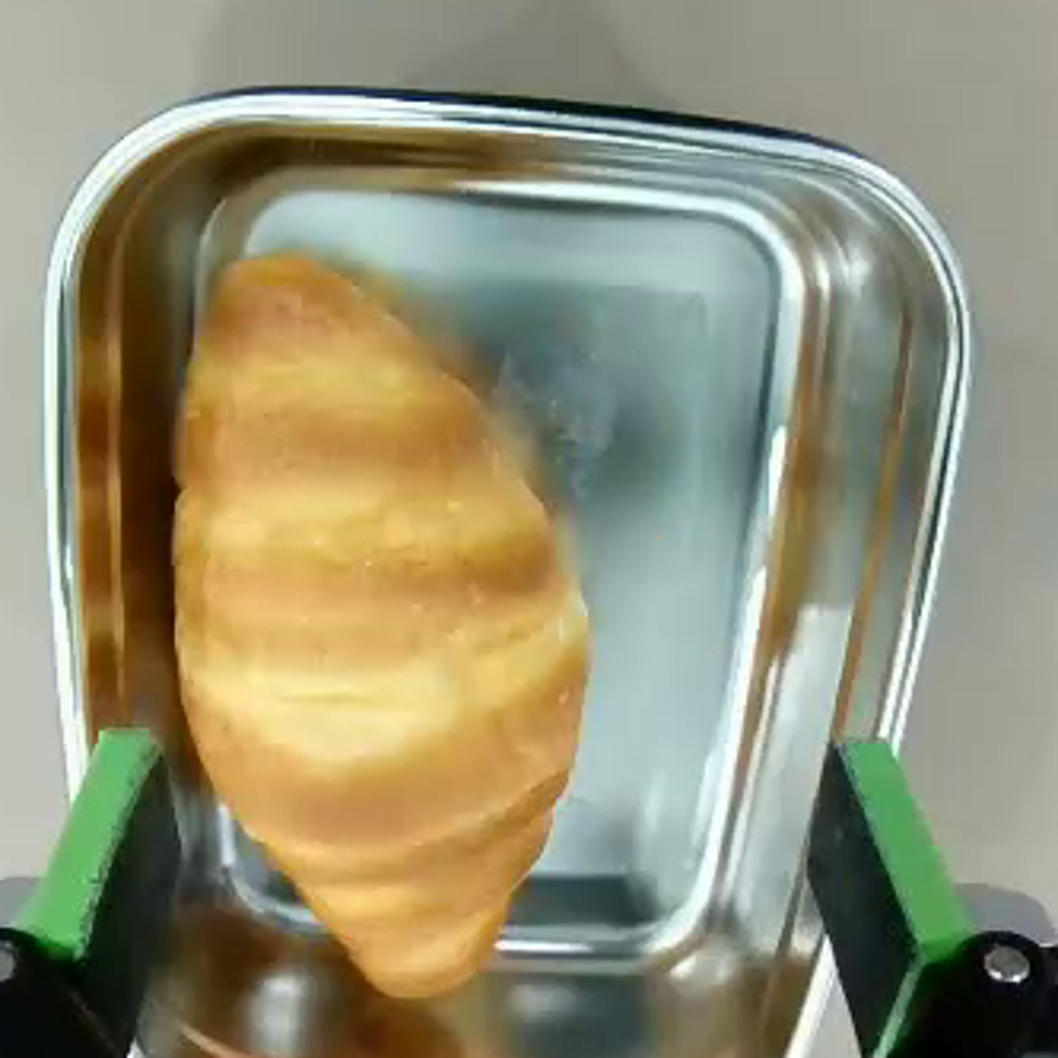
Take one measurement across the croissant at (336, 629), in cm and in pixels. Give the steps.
Actual size ~ 6.7 cm
Opposite edges: (176, 629), (589, 629)
Size in pixels = 589 - 176 = 413 px
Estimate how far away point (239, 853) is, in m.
0.228
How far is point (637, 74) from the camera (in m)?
0.191
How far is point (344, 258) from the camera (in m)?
0.196
